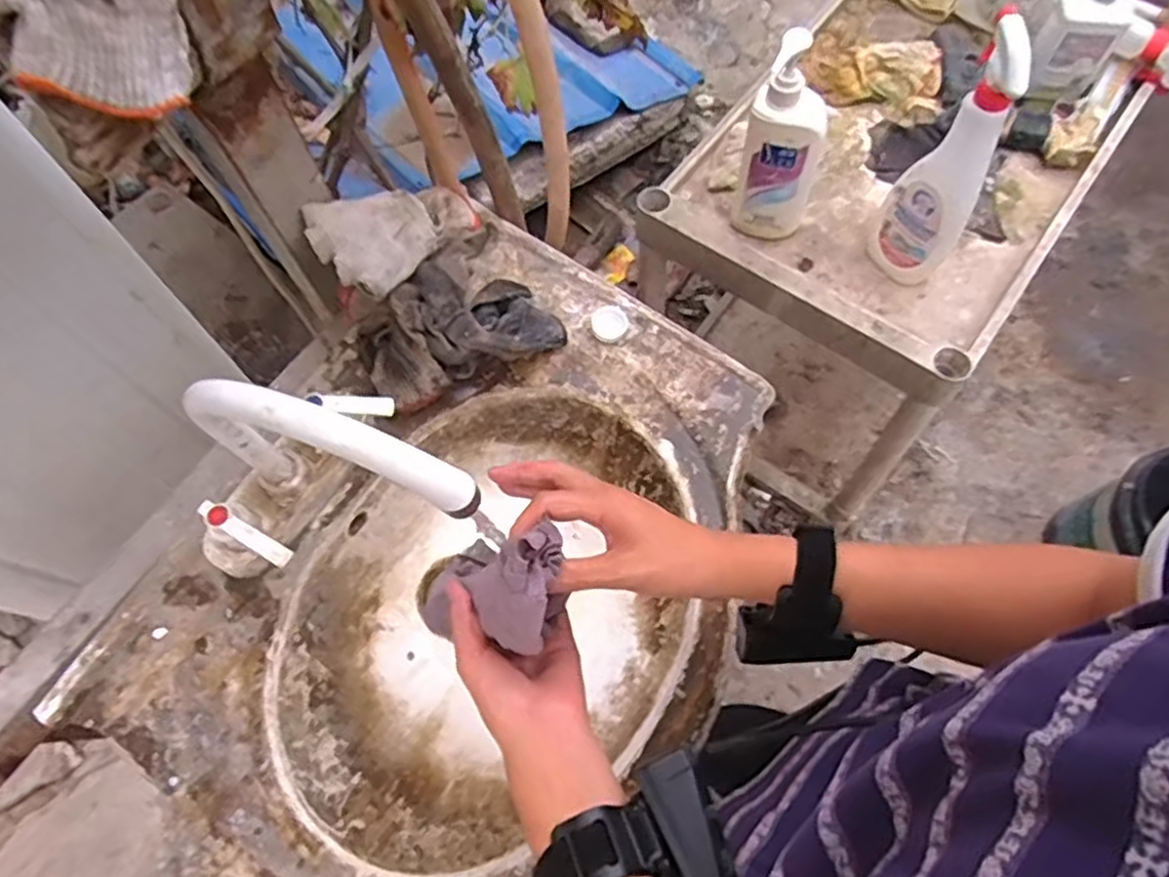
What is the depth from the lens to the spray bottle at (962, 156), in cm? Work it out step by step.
Edges: (1028, 31), (882, 271)
Actual size across the line of sight ≈ 29.4 cm
Size in the image = √((1028 - 882)² + (271 - 31)²) = 281 px
Focal length ≈ 730 px
Distance = focal length · actual size / size in the image = 730 · 29.4 / 281 = 76.4 cm
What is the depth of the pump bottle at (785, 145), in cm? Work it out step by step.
Edges: (804, 27), (765, 240)
Actual size across the line of sight ≈ 24.1 cm
Size in the image = √((804 - 765)² + (240 - 27)²) = 217 px
Distance = focal length · actual size / size in the image = 730 · 24.1 / 217 = 81.1 cm
